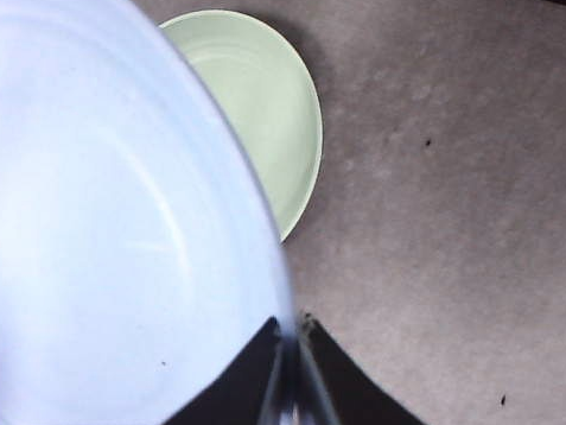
point (81, 171) depth estimate (inches) ... 6.3
point (19, 126) camera distance (inches) ... 6.4
line length point (19, 126) to point (489, 340) (inches) ... 11.1
camera depth of point (8, 366) (inches) ... 7.3
camera range to point (504, 235) (inches) ... 12.9
point (489, 340) depth value (inches) ... 12.8
